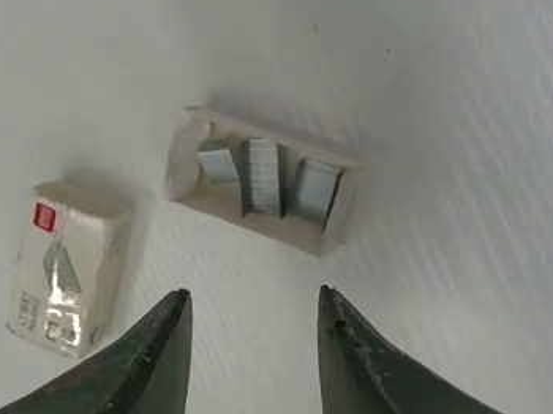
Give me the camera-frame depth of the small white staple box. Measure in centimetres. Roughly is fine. 20cm
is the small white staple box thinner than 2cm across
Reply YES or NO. NO
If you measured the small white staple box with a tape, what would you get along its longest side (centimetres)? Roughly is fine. 6cm
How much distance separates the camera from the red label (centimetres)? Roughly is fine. 20cm
